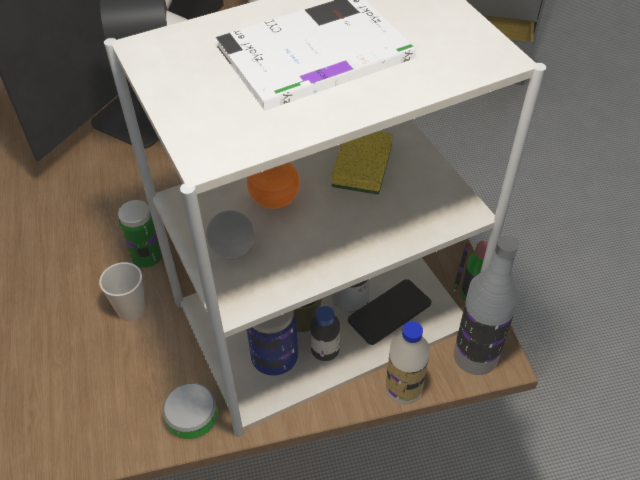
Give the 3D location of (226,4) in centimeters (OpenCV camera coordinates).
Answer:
(-24.7, -62.3, 196.8)

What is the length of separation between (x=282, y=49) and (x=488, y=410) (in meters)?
1.398

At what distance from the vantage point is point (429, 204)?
1.110 m

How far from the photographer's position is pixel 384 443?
1938 mm

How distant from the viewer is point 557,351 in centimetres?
211.1

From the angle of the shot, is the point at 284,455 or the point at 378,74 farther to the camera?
the point at 284,455

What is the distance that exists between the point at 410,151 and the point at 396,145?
2.6 cm

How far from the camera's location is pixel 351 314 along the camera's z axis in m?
1.306

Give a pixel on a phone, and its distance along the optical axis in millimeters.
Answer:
(389,311), 1308 millimeters

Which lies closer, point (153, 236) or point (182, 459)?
point (182, 459)

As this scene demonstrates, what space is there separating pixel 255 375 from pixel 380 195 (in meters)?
0.372

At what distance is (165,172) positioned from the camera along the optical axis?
5.135 feet

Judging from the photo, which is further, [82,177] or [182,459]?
[82,177]

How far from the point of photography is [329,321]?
3.879 feet

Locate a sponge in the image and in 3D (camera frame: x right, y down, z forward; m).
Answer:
(362,163), at (0.065, -0.116, 1.131)

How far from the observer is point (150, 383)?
1244mm

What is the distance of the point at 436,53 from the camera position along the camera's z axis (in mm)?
897

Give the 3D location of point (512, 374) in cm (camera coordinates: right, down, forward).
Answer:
(32.3, 22.6, 124.9)

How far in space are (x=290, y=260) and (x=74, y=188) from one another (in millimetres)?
692
